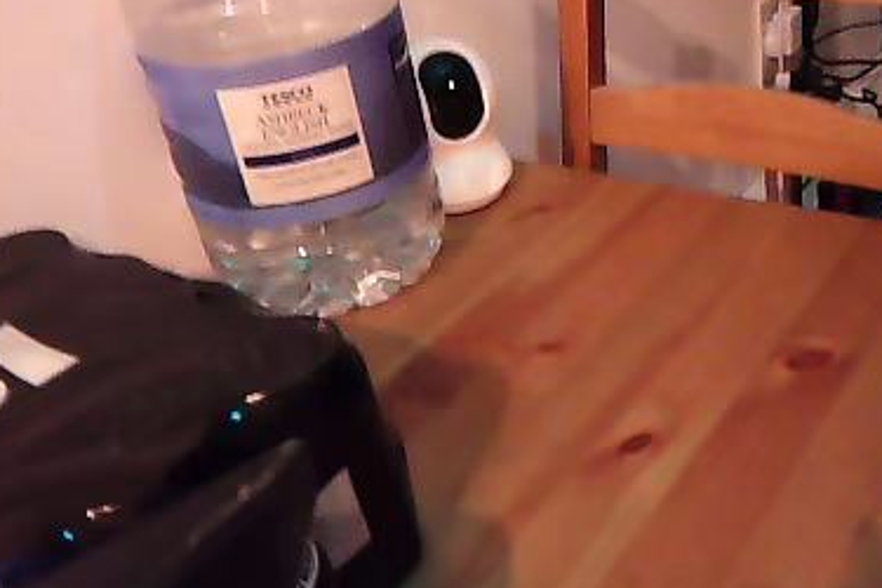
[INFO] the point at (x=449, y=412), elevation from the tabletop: 0.0 cm
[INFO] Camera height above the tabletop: 34.1 cm
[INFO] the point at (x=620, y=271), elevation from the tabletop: 0.0 cm
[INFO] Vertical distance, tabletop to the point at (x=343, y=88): 14.8 cm
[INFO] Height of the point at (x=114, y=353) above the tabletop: 11.6 cm
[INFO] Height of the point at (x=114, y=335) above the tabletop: 11.5 cm
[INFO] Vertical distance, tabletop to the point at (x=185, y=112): 14.8 cm
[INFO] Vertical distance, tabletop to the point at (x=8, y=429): 11.5 cm
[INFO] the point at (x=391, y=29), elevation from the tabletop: 16.7 cm
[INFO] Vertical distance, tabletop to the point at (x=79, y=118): 14.6 cm
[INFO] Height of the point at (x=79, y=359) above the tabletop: 11.6 cm
